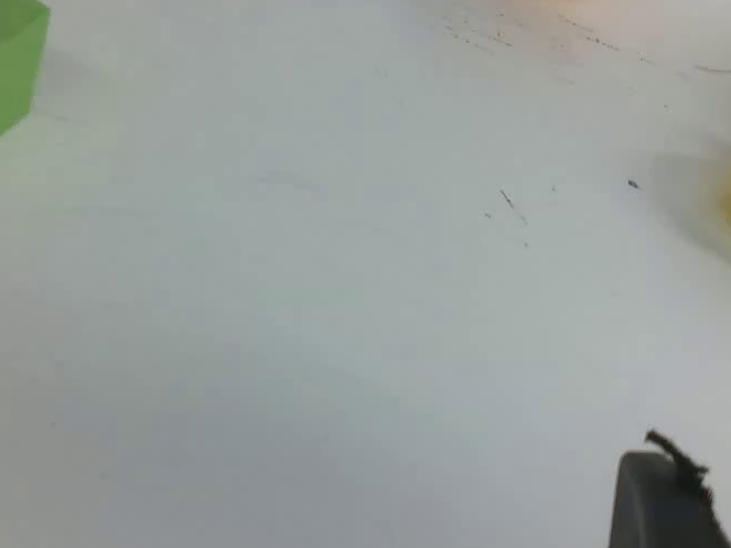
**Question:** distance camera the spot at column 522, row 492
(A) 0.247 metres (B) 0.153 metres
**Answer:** A

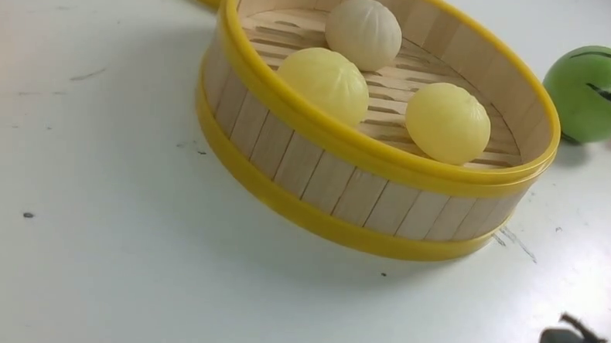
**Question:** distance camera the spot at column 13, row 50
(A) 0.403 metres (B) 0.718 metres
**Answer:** A

